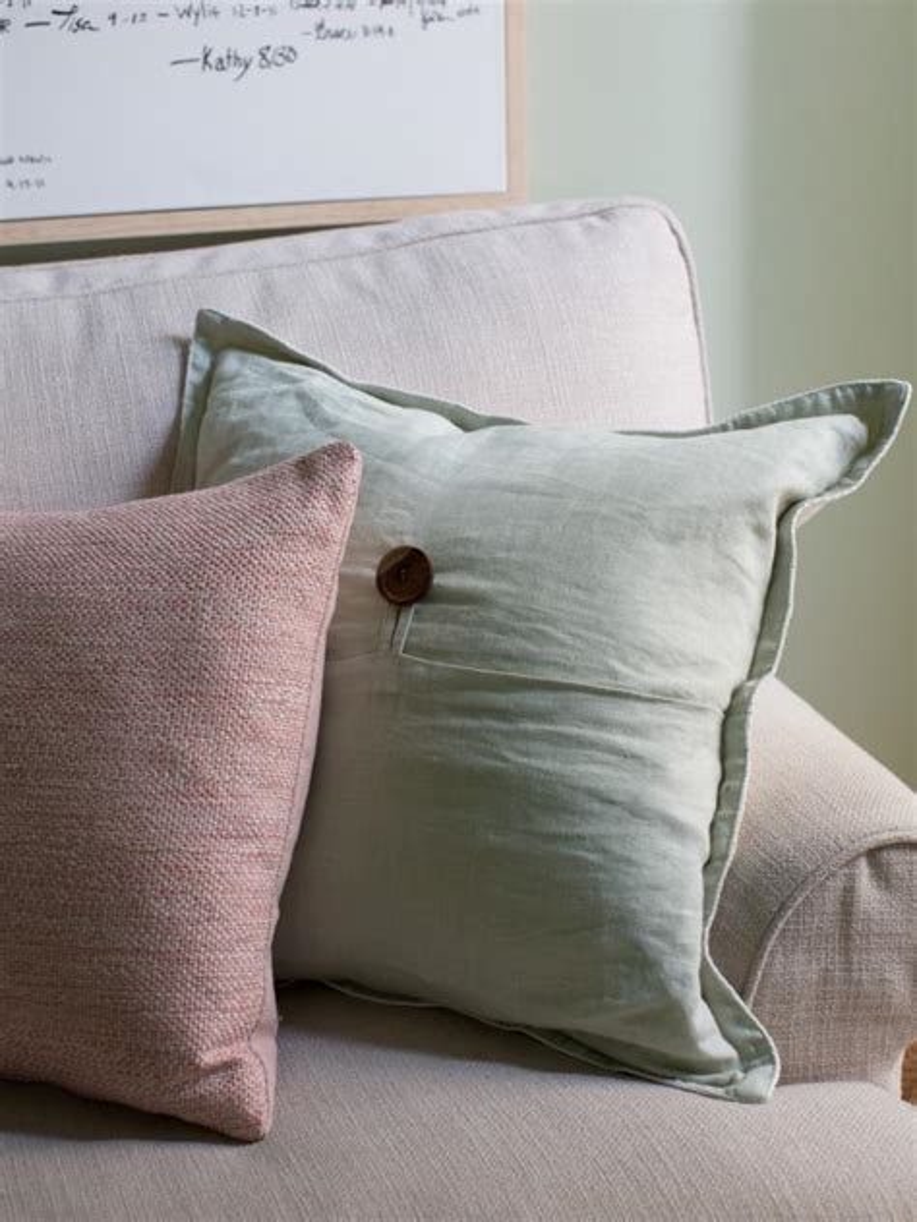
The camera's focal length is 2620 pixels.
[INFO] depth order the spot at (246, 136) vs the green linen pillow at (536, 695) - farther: the spot at (246, 136)
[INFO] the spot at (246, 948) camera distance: 1.73 metres
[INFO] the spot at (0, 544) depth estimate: 1.79 metres
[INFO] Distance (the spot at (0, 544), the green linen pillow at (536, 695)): 0.38 metres
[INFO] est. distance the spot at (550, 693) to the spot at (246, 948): 0.27 metres
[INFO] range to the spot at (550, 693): 1.78 metres
